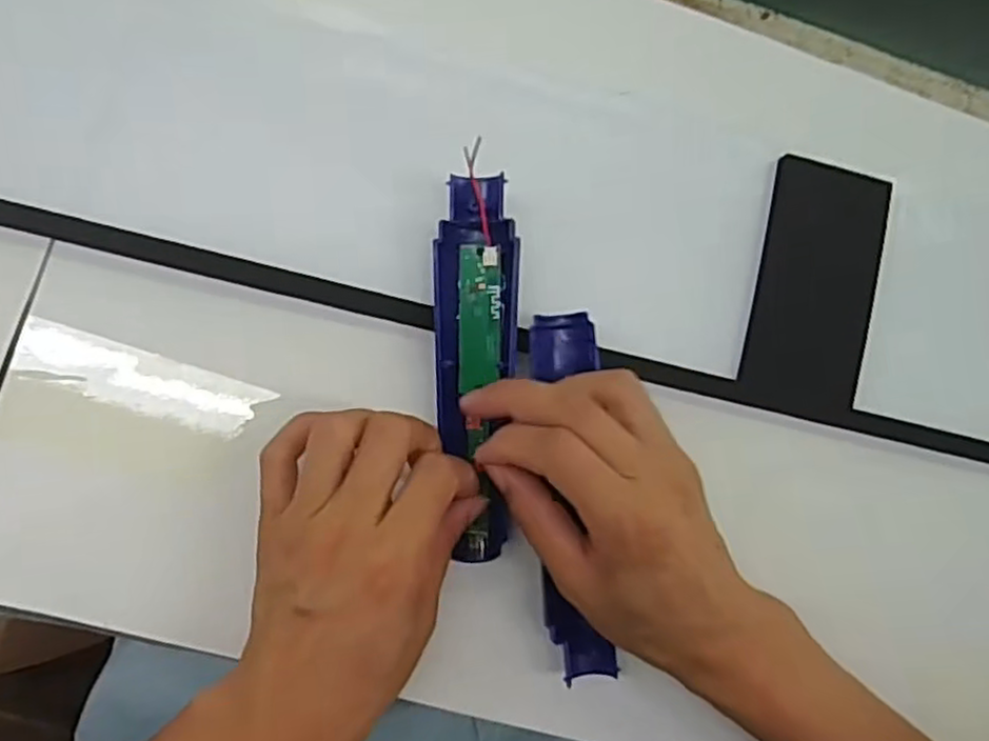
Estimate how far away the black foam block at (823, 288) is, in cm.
37.9
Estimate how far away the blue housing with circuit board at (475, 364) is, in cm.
33.8
